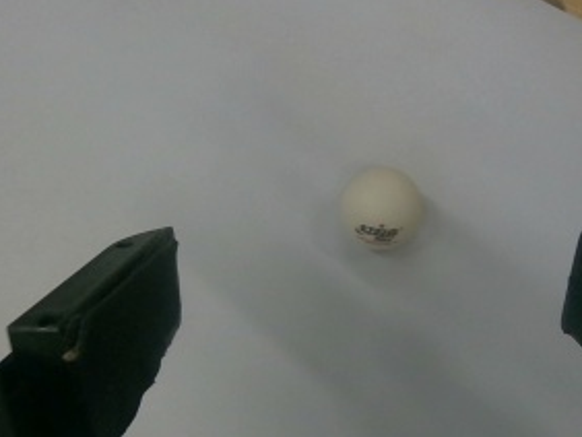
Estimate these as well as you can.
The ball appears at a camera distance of 20.1 cm.
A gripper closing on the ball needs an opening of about 3.8 cm.
